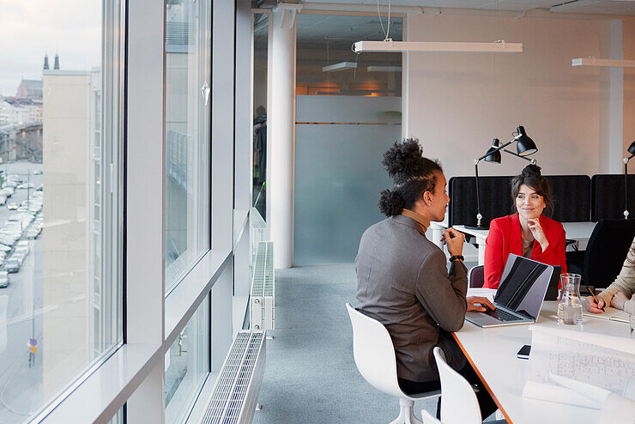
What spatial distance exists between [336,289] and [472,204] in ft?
5.27

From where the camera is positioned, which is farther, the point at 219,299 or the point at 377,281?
the point at 219,299

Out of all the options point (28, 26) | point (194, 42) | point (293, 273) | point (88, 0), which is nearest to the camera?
point (28, 26)

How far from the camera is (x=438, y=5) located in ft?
25.7

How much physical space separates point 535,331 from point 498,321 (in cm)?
42

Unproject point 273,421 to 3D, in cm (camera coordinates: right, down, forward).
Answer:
(-24, 112, 366)

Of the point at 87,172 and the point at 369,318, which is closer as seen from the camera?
the point at 87,172

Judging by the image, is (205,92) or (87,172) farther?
(205,92)

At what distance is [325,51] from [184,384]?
5.41m

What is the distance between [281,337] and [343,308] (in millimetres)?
1045

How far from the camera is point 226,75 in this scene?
453 cm

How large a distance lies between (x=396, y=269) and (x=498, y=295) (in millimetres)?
626

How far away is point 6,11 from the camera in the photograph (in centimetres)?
143

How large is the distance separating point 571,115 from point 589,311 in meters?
6.06

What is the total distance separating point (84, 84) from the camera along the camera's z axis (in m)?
1.97

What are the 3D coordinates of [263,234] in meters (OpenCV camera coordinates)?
(-0.59, 0.25, 7.46)

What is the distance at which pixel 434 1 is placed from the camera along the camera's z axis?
7581 mm

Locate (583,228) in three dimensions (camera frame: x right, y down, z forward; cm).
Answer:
(239, 15, 617)

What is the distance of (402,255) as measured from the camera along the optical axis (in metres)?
2.69

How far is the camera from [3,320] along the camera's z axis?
1.45 metres

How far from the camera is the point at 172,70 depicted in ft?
10.9

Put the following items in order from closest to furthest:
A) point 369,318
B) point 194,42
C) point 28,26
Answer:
point 28,26 < point 369,318 < point 194,42

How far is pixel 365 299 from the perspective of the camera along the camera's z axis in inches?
112
